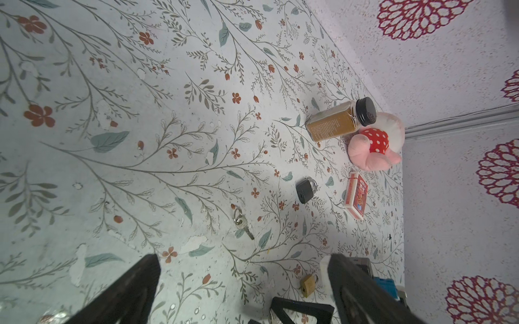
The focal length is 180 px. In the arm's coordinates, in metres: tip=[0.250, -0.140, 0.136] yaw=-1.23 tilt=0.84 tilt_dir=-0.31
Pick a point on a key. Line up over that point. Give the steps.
Key: at (242, 224)
Going straight down, the gripper lands at: (174, 227)
Error right in the picture ≈ 0.089 m
Error up in the picture ≈ -0.005 m
Picture right, in the arm's axes = (cos(yaw), sin(yaw)) = (cos(-1.23), sin(-1.23)) = (0.334, -0.942)
Picture up, in the arm's axes = (-sin(yaw), cos(yaw)) = (0.942, 0.334)
Move = error right × picture right + error up × picture up = 0.089 × (0.334, -0.942) + (-0.005) × (0.942, 0.334) = (0.025, -0.086) m
Target = tip + move = (0.250, -0.140) + (0.025, -0.086) = (0.275, -0.226) m
Length of the move = √(0.025² + (-0.086)²) = 0.090 m
Lined up already (within 0.02 m)? 0.090 ≥ 0.02, so no
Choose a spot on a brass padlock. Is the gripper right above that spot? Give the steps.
Brass padlock: at (308, 285)
Going straight down, the gripper lands at: (174, 227)
Error right in the picture ≈ 0.216 m
Error up in the picture ≈ -0.105 m
Picture right, in the arm's axes = (cos(yaw), sin(yaw)) = (cos(-1.23), sin(-1.23)) = (0.334, -0.942)
Picture up, in the arm's axes = (-sin(yaw), cos(yaw)) = (0.942, 0.334)
Move = error right × picture right + error up × picture up = 0.216 × (0.334, -0.942) + (-0.105) × (0.942, 0.334) = (-0.027, -0.239) m
Target = tip + move = (0.250, -0.140) + (-0.027, -0.239) = (0.223, -0.379) m
Length of the move = √((-0.027)² + (-0.239)²) = 0.241 m
Lined up (within 0.02 m)? 0.241 ≥ 0.02, so no
